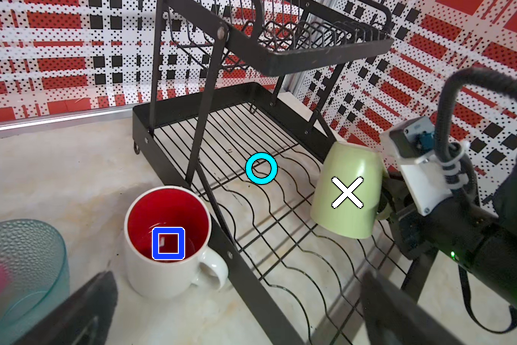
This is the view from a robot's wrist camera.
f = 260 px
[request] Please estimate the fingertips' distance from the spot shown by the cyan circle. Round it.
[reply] Approximately 37 centimetres.
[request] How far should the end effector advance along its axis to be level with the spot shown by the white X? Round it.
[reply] The spot shown by the white X: 19 centimetres.
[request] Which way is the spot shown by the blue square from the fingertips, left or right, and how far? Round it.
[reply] From here, 8 centimetres left.
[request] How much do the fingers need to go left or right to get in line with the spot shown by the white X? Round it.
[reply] It's 14 centimetres right.
